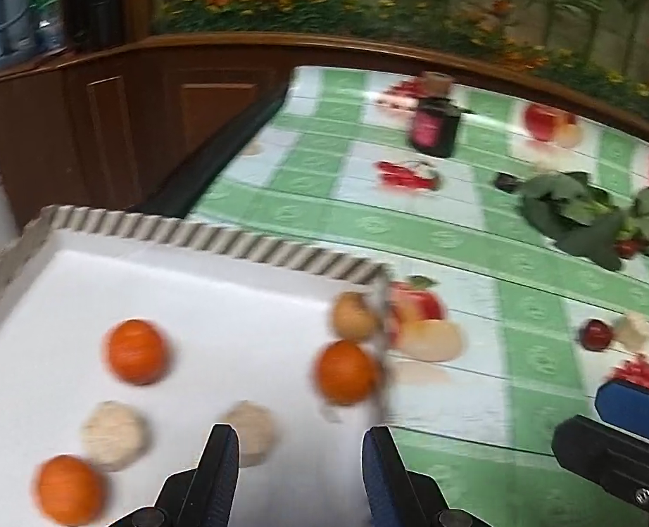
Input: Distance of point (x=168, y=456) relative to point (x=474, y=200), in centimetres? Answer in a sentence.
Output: Taking depth into account, point (x=474, y=200) and point (x=168, y=456) are 34.7 cm apart.
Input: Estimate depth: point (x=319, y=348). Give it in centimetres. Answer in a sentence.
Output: The camera sees point (x=319, y=348) at a depth of 23.3 cm.
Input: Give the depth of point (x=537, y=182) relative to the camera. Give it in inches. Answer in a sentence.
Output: Along the camera's viewing axis, point (x=537, y=182) is 16.1 in out.
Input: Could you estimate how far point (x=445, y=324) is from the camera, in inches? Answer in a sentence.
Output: The z-distance from the camera to point (x=445, y=324) is 10.5 in.
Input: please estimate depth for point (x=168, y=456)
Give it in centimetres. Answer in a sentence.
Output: The distance from the camera to point (x=168, y=456) is 17.2 cm.
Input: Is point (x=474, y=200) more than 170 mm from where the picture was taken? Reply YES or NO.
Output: YES
